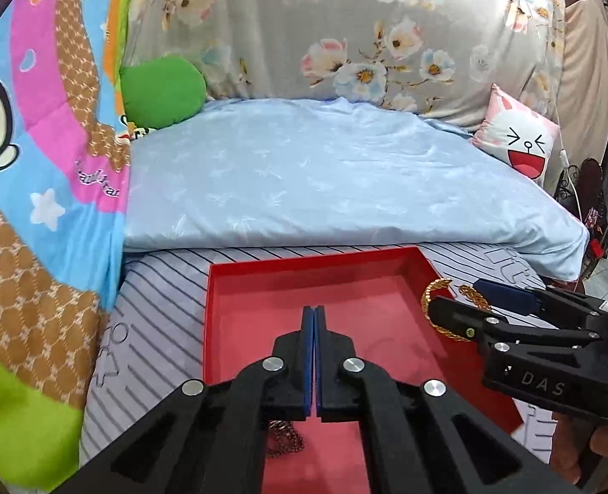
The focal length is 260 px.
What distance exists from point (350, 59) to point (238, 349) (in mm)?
1019

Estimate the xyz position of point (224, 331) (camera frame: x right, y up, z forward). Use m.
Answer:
(-0.081, -0.085, 0.245)

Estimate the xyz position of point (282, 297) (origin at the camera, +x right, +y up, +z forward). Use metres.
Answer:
(-0.024, -0.056, 0.284)

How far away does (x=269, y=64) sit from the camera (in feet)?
2.596

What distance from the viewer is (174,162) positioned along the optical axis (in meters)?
0.458

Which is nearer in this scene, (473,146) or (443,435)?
(443,435)

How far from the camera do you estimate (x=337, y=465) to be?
15.2 cm

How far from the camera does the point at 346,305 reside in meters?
0.280

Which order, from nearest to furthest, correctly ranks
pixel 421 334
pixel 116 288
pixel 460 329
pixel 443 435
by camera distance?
pixel 443 435, pixel 460 329, pixel 421 334, pixel 116 288

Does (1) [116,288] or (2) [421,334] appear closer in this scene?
(2) [421,334]

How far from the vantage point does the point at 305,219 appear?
34.3cm

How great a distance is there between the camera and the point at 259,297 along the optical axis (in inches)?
11.12

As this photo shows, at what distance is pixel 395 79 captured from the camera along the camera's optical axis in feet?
2.800

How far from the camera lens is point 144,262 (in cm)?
30.8

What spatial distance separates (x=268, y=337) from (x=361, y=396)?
0.626 feet

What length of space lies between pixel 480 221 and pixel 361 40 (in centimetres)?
80.7

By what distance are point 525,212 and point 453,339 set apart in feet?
1.521
